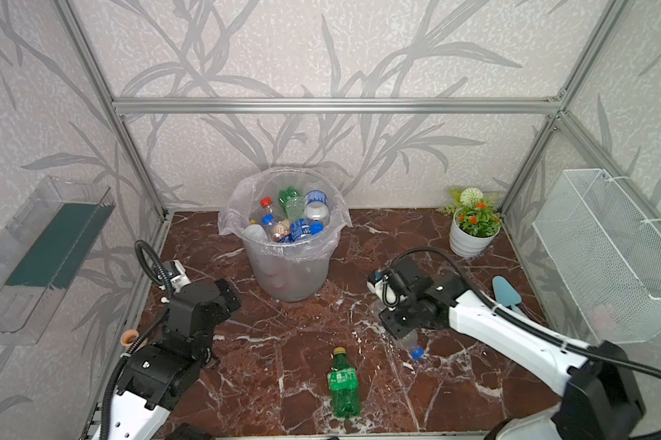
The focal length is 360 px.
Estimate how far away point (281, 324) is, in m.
0.96
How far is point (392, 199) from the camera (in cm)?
125.0
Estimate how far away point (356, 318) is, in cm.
97.7
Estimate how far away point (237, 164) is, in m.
1.13
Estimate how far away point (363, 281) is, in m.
1.05
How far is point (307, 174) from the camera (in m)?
0.93
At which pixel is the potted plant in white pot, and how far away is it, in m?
(476, 222), 0.989 m
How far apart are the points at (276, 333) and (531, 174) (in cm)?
91.1
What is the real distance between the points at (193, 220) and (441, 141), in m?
0.83
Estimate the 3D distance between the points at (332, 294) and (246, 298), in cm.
24.5
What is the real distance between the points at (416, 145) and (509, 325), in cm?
71.2
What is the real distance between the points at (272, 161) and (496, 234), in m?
0.70
